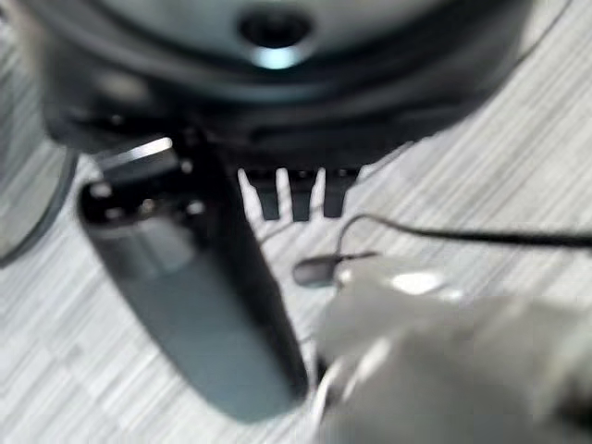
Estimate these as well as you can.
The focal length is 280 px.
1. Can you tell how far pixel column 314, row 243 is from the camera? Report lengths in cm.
Pixel column 314, row 243 sits 61.4 centimeters from the camera.
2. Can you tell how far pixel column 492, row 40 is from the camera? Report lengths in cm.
Pixel column 492, row 40 sits 5.1 centimeters from the camera.
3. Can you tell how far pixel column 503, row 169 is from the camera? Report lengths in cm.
Pixel column 503, row 169 sits 58.9 centimeters from the camera.
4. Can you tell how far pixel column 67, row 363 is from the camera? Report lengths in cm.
Pixel column 67, row 363 sits 68.4 centimeters from the camera.
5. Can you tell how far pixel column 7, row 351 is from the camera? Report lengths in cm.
Pixel column 7, row 351 sits 70.9 centimeters from the camera.
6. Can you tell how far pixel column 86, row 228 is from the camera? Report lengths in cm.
Pixel column 86, row 228 sits 6.3 centimeters from the camera.
